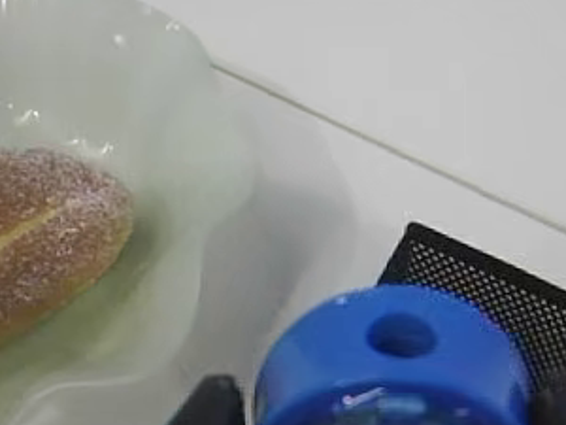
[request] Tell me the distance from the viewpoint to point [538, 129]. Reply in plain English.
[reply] Looks like 42.7 cm.
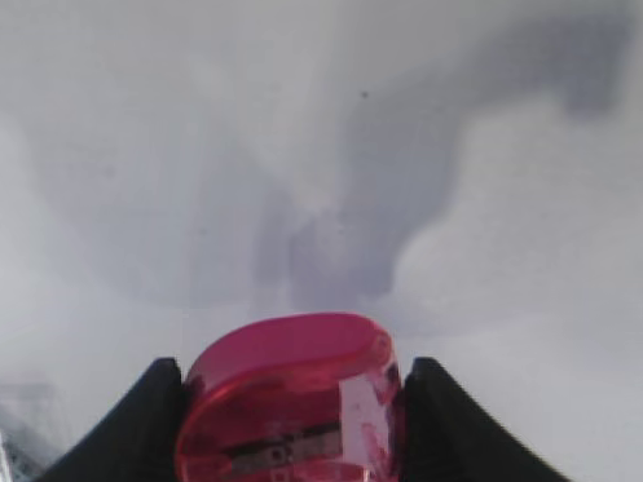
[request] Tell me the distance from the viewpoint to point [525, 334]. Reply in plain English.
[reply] Looks like 15.5 cm.
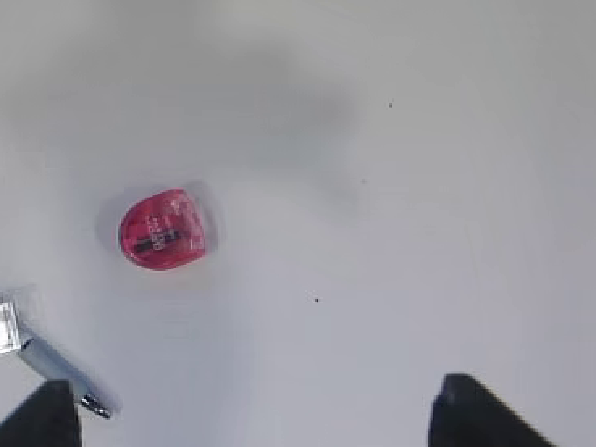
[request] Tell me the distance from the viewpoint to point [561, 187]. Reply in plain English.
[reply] Looks like 40.4 cm.
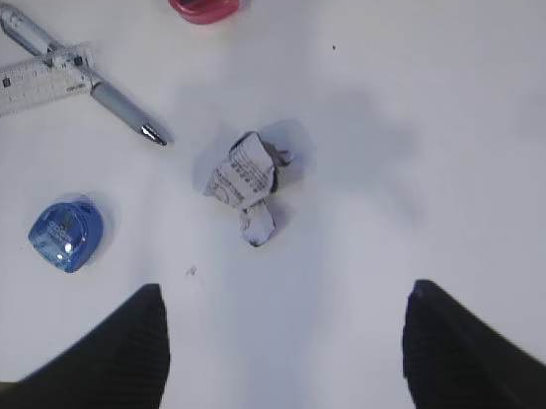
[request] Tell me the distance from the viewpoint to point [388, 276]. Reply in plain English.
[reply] Looks like 28.9 cm.
